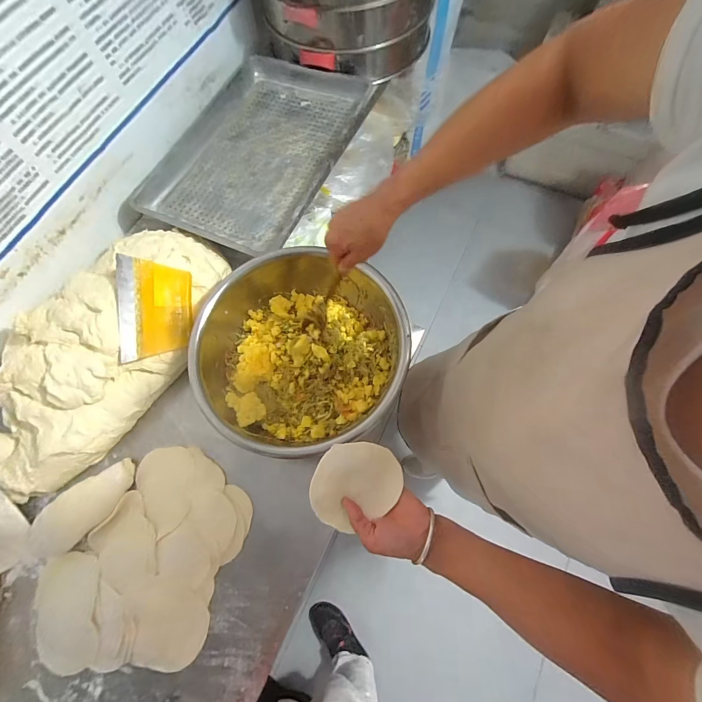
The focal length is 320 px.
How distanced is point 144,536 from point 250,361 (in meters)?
0.360

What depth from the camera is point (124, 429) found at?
0.631m

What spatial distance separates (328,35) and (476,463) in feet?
3.494

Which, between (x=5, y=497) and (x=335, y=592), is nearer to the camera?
(x=5, y=497)

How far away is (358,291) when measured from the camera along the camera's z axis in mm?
661

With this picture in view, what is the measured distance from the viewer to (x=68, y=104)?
0.636m

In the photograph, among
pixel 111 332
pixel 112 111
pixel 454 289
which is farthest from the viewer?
pixel 454 289

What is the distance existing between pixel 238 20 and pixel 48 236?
78.9cm

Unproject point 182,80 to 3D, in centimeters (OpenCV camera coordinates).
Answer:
(-42.7, -68.6, 80.4)

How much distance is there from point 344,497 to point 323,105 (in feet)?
3.329

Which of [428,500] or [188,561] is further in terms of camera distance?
[428,500]

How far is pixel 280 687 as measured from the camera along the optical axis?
41.83 inches

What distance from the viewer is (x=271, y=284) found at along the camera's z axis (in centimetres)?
69.4

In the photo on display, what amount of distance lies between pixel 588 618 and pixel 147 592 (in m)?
0.622

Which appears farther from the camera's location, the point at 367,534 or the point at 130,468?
the point at 130,468

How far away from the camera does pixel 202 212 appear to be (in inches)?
31.10

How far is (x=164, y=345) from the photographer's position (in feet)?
2.032

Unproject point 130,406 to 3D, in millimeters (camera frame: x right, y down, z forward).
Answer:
(-432, 109, 622)

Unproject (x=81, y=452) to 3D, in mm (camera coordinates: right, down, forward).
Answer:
(-509, 193, 601)

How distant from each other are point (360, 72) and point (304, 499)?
3.672 feet

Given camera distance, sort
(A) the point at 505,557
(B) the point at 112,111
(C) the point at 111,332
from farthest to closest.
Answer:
(B) the point at 112,111 > (C) the point at 111,332 > (A) the point at 505,557

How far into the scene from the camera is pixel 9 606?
57.4 centimetres

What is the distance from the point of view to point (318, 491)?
397 millimetres
